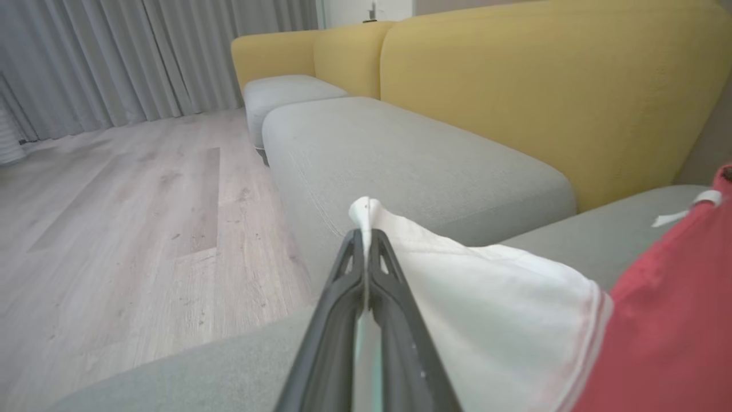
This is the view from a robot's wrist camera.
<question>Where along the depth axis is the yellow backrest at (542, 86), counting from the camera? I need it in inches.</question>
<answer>It's roughly 25.5 in from the lens.</answer>
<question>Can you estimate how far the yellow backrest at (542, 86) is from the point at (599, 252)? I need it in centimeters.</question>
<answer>They're about 49.5 cm apart.</answer>
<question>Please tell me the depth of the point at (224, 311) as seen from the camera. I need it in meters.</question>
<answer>Around 0.749 m.</answer>
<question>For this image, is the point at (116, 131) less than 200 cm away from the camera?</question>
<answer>No</answer>
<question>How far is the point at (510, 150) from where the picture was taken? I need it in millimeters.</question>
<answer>684 mm or so.</answer>
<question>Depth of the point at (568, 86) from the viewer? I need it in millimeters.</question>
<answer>I'd say 597 mm.</answer>
